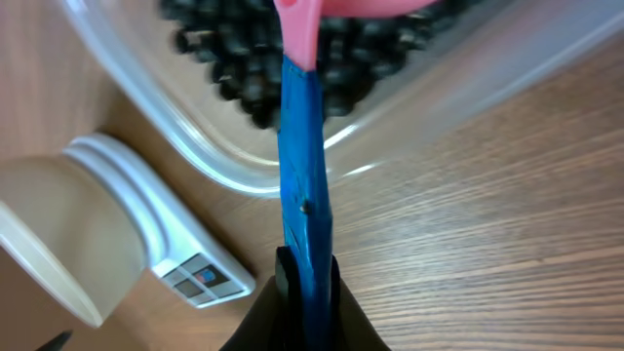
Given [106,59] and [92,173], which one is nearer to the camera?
[106,59]

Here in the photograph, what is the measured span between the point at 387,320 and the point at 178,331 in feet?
1.627

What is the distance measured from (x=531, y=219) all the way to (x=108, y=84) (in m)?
0.301

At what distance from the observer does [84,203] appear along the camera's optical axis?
24.3 centimetres

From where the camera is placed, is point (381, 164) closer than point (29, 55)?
Yes

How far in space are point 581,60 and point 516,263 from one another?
0.096 m

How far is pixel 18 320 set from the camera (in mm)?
772

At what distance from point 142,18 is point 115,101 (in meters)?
0.184

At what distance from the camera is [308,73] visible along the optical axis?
2.82 inches

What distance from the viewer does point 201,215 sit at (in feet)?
0.956

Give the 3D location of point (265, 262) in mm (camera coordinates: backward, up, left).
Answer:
(-277, -77, 38)

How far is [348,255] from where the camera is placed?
0.214 meters

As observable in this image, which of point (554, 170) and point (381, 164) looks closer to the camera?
point (554, 170)

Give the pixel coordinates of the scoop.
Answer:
(303, 185)

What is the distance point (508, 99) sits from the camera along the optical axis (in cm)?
11.8

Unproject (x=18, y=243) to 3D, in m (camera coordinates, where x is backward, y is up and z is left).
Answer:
(-0.316, -0.069, 0.293)

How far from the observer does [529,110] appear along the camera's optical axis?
116mm

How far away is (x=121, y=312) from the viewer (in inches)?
31.72
